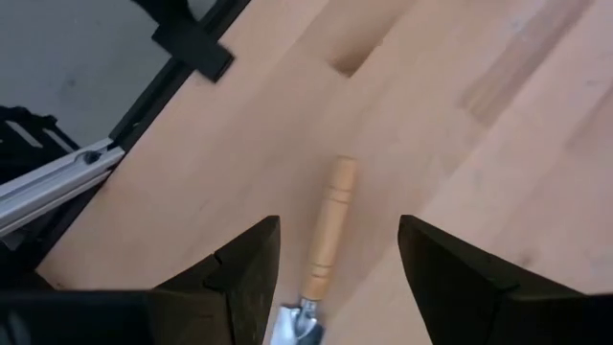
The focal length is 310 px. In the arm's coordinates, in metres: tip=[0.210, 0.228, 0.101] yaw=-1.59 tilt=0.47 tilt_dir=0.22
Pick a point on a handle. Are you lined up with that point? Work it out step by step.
Handle: at (337, 230)
Going straight down, the gripper lands at: (341, 215)
Offset right in the image ~ -0.003 m
Offset up in the image ~ -0.010 m
Image right, in the arm's axes = (cos(yaw), sin(yaw)) = (cos(-1.59), sin(-1.59)) = (-0.019, -1.000)
Image up, in the arm's axes = (-sin(yaw), cos(yaw)) = (1.000, -0.019)
Move = offset right * image right + offset up * image up = -0.003 * (-0.019, -1.000) + (-0.010) * (1.000, -0.019) = (-0.010, 0.003) m
Goal = tip + move = (0.210, 0.228) + (-0.010, 0.003) = (0.200, 0.231) m
Length of the move = sqrt((-0.010)**2 + 0.003**2) = 0.010 m
Lined up (within 0.02 m)? 0.010 < 0.02, so yes
